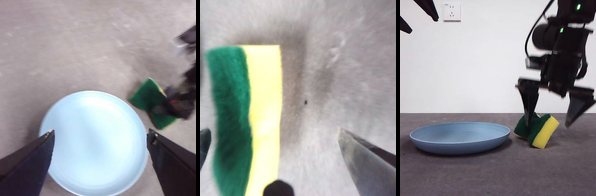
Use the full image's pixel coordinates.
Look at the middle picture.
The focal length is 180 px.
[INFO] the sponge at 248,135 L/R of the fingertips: left
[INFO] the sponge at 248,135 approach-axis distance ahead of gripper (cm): 0.8
